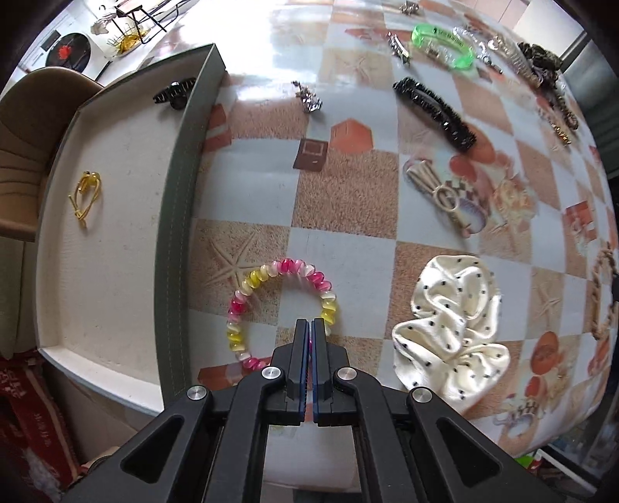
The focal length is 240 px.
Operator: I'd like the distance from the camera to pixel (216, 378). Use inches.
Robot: About 5.5 inches.
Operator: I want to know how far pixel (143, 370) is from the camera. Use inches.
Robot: About 5.5 inches.
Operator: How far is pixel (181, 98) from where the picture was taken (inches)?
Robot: About 5.9 inches.
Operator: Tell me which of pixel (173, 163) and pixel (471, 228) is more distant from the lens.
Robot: Pixel (471, 228).
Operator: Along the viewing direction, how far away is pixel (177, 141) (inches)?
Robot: About 4.7 inches.
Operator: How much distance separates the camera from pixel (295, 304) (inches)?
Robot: About 5.6 inches.
